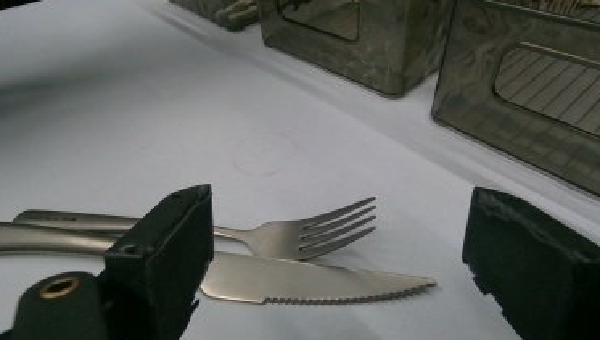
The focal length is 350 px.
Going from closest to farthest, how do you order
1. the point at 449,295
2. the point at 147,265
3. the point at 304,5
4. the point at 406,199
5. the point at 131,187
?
the point at 147,265 → the point at 449,295 → the point at 406,199 → the point at 131,187 → the point at 304,5

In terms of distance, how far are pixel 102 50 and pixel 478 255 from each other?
38.0cm

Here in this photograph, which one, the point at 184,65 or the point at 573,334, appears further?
the point at 184,65

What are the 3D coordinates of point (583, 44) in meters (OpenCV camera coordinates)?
(0.117, -0.052, 0.144)

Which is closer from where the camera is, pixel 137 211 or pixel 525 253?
pixel 525 253

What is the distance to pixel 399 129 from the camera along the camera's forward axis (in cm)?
21.9

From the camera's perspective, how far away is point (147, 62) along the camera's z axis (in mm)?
321

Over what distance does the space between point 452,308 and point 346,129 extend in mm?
123

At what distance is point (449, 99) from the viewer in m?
0.207

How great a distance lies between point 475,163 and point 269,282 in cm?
12.8

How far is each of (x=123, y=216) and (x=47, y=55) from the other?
26.8 cm

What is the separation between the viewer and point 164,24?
15.04 inches

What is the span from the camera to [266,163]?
208 mm

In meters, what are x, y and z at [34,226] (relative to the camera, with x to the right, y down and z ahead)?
(-0.138, 0.029, 0.181)

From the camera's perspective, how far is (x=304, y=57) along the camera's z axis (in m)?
0.288

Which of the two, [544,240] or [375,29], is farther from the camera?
[375,29]

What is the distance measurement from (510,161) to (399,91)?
0.085m

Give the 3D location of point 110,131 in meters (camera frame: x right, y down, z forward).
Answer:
(-0.133, -0.027, 0.247)

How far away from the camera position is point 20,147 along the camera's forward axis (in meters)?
0.243

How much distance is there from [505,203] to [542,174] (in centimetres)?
12.5

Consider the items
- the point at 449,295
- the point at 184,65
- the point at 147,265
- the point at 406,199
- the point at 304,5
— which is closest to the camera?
the point at 147,265

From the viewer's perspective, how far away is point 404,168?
19.4cm

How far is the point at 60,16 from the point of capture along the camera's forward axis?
42.9 centimetres
